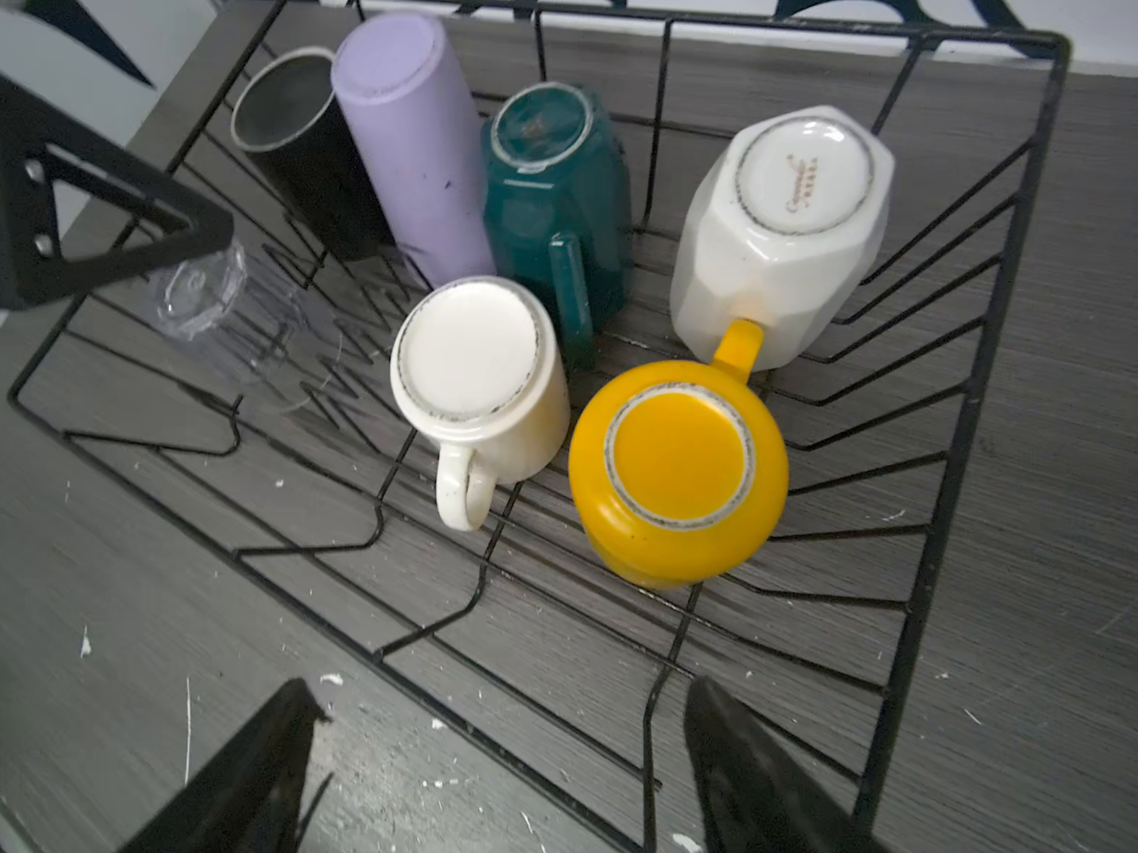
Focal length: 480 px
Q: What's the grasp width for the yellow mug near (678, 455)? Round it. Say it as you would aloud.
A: Eight centimetres
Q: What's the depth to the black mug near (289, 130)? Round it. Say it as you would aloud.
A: Twenty-nine centimetres
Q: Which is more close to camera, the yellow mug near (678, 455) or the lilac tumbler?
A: The yellow mug
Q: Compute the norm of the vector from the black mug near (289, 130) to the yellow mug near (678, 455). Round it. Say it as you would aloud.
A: Twenty-eight centimetres
